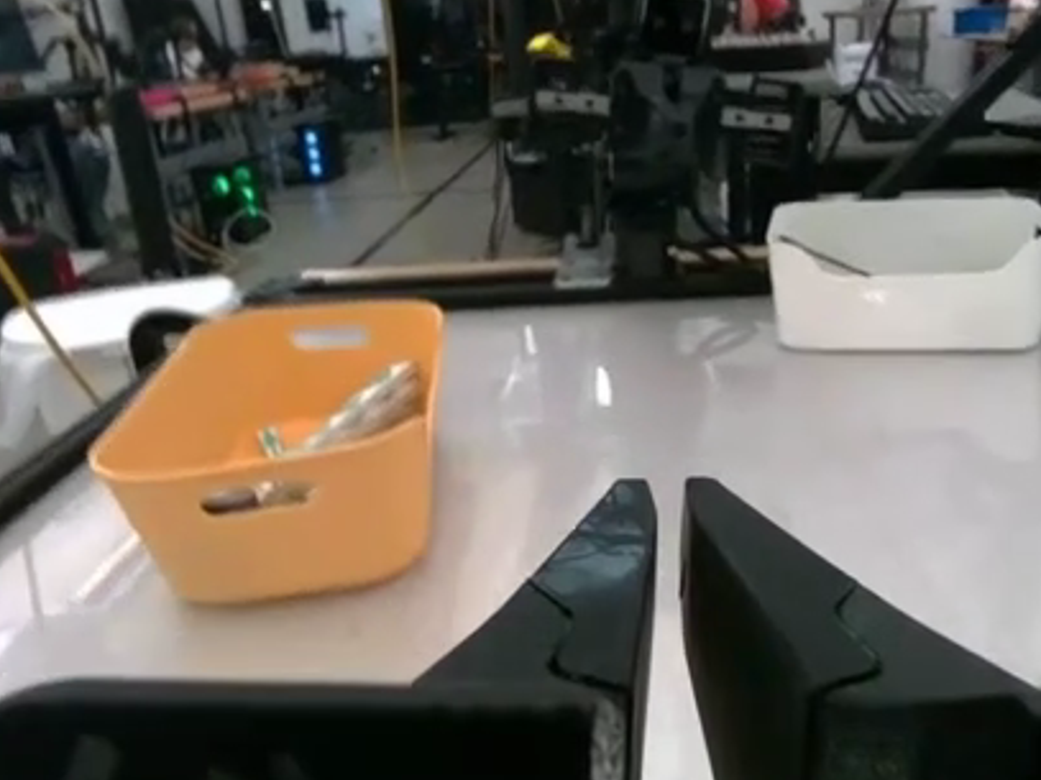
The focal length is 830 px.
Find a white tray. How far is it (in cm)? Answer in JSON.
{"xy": [914, 287], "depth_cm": 55.6}
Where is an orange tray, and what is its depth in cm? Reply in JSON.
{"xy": [310, 502], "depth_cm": 35.0}
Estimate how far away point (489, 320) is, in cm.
69.2
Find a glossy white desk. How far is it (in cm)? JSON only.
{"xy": [960, 517], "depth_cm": 39.0}
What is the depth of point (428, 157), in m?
3.874
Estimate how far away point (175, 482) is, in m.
0.336
